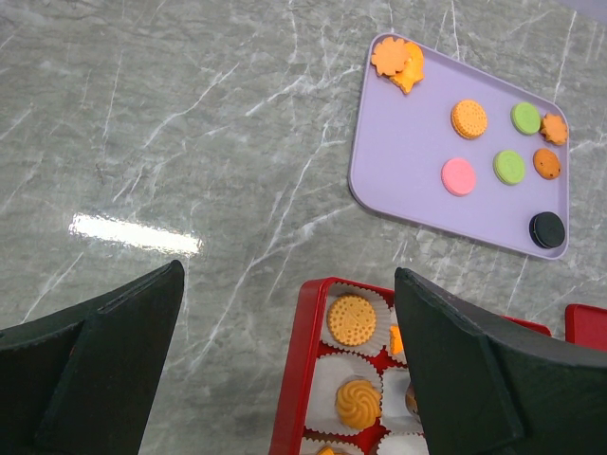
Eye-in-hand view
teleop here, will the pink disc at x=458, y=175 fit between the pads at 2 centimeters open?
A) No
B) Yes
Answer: A)
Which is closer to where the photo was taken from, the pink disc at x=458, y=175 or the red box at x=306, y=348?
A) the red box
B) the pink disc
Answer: A)
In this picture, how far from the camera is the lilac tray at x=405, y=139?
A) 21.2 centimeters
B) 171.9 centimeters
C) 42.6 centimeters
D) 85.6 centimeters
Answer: C)
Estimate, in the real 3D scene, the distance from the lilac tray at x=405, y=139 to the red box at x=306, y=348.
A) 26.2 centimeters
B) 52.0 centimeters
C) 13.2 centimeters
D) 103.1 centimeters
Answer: A)
